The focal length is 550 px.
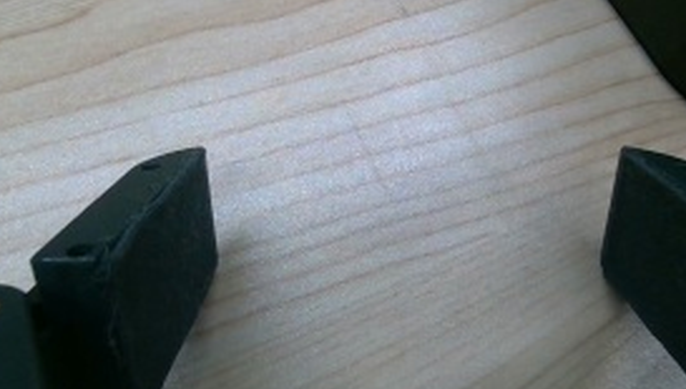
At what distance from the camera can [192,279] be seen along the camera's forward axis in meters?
0.086

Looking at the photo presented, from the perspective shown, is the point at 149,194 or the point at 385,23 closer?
the point at 149,194

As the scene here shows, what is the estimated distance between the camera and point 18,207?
0.363ft

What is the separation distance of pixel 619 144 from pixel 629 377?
0.157 ft

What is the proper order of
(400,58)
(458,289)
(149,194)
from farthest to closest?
(400,58) → (458,289) → (149,194)

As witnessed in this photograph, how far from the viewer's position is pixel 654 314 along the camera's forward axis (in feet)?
0.256

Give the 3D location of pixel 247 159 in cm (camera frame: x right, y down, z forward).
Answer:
(-1.9, -0.7, 11.3)

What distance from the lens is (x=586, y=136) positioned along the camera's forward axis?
11.2cm

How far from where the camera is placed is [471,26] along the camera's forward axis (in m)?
0.126

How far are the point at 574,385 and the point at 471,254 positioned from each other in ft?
0.094

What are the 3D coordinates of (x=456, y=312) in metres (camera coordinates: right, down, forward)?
(0.021, 0.021, 0.098)

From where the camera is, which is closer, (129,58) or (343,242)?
(343,242)

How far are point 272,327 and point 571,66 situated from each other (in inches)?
3.39

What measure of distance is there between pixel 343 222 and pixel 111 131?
0.174 ft

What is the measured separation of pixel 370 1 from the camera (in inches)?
5.15

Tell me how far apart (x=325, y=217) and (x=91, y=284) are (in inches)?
1.98

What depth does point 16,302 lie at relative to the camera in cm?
6.5

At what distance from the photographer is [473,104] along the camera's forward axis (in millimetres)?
117

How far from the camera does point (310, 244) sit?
10.5 centimetres

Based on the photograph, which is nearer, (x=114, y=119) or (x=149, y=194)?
(x=149, y=194)

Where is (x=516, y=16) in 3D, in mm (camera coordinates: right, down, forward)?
(41, -42, 127)

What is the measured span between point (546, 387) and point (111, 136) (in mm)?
98

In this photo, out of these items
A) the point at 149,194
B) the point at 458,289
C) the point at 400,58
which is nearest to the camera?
the point at 149,194
